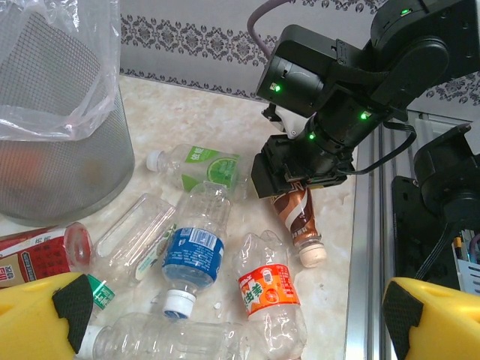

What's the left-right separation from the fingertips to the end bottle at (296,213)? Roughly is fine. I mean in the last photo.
Right by 8cm.
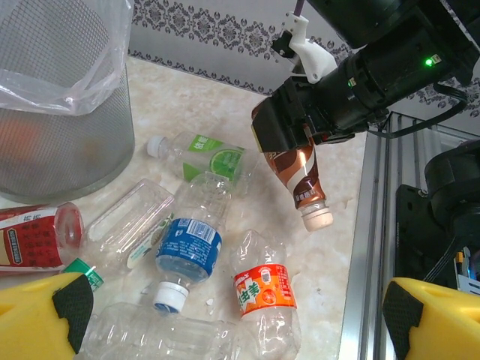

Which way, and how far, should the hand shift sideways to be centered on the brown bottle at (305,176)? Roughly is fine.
Right by 8cm.
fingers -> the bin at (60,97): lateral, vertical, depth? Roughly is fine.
Left by 16cm / up by 2cm / forward by 20cm.
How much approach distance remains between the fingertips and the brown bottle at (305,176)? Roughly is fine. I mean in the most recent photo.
23cm.
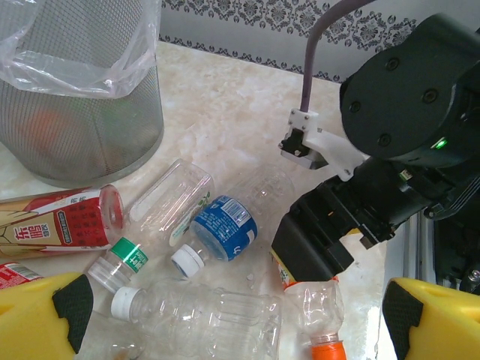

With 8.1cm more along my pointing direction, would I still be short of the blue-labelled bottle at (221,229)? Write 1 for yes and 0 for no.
1
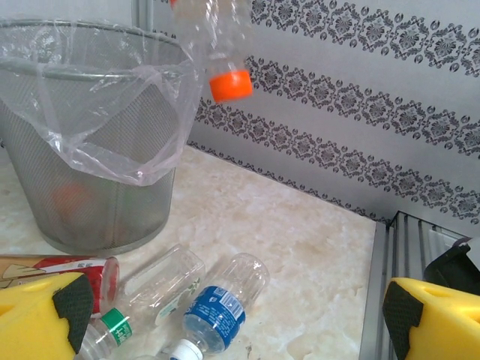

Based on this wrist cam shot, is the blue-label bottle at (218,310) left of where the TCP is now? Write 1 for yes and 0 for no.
1
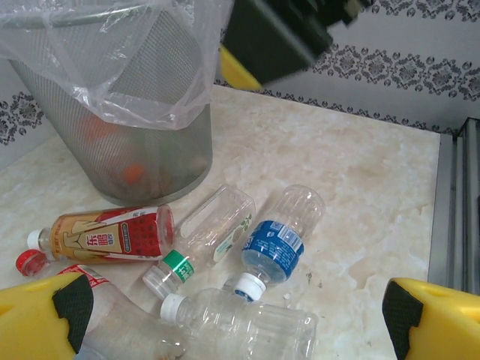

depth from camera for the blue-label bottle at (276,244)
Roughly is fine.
33cm.
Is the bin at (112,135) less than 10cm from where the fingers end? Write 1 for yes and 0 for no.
0
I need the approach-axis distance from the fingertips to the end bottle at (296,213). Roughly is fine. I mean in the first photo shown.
25cm.
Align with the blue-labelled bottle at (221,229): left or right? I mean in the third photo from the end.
Left.
